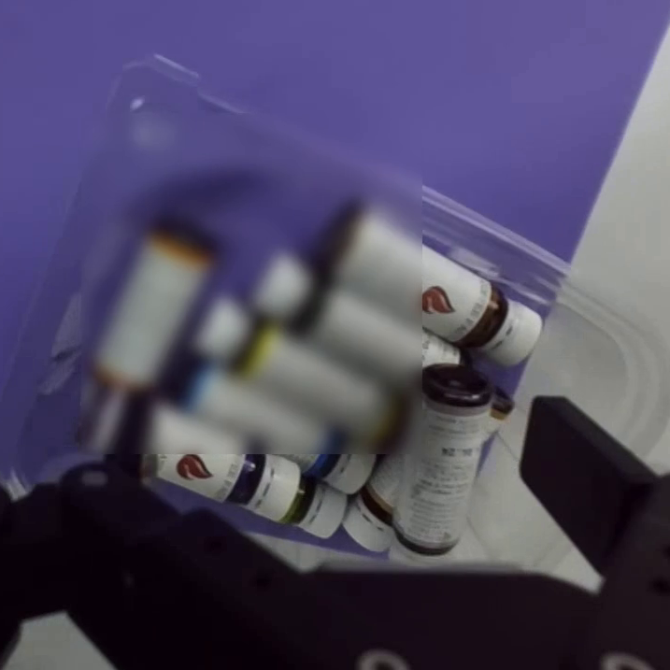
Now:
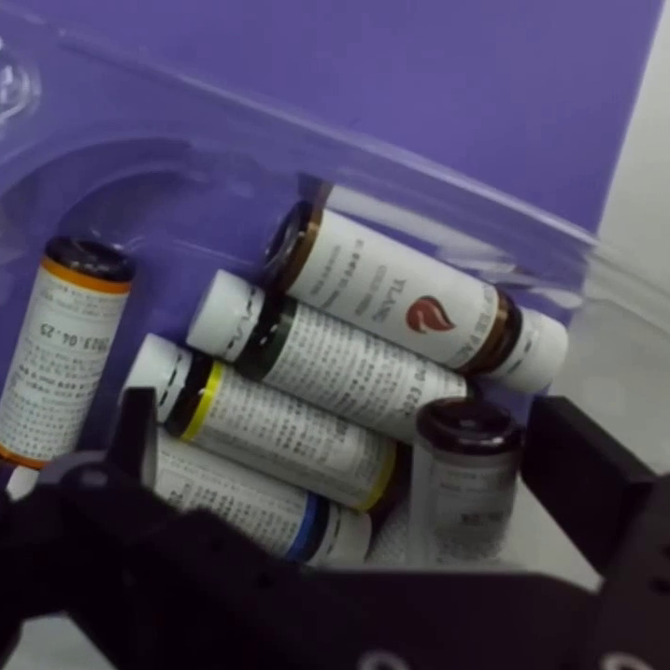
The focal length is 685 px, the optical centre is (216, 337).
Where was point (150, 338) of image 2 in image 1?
[222, 299]
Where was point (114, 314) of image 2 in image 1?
[198, 277]
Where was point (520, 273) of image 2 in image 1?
[505, 279]
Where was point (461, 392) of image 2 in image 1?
[455, 360]
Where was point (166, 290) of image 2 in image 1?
[236, 262]
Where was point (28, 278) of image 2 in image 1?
[138, 248]
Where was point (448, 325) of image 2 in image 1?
[449, 309]
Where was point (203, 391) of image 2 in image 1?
[256, 343]
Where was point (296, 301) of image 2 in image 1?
[337, 280]
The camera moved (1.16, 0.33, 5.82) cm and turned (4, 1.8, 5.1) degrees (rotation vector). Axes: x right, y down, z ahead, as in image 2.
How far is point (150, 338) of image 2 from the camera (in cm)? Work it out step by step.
Match in image 1: (222, 299)
Lens distortion: small
Without the rotation = (222, 299) rotated by (-4, -1.8, -5.1) degrees = (199, 347)
Parallax in x = 199 - 150 = 49 px
Pixels from centre = 199 - 216 = -17 px
Depth = (focal length × move right - pixels from centre × move ahead) / parallax = (685 × 1.16 - (-17) × 5.82) / 49 = (794.6 - (-98.94)) / 49 = 893.54 / 49 = 18.2 cm
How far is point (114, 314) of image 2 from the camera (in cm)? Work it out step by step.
Match in image 1: (198, 277)
Lens distortion: small
Without the rotation = (198, 277) rotated by (-4, -1.8, -5.1) degrees = (173, 328)
Parallax in x = 173 - 114 = 59 px
Pixels from centre = 173 - 216 = -43 px
Depth = (focal length × move right - pixels from centre × move ahead) / parallax = (685 × 1.16 - (-43) × 5.82) / 59 = (794.6 - (-250.26)) / 59 = 1044.86 / 59 = 17.7 cm
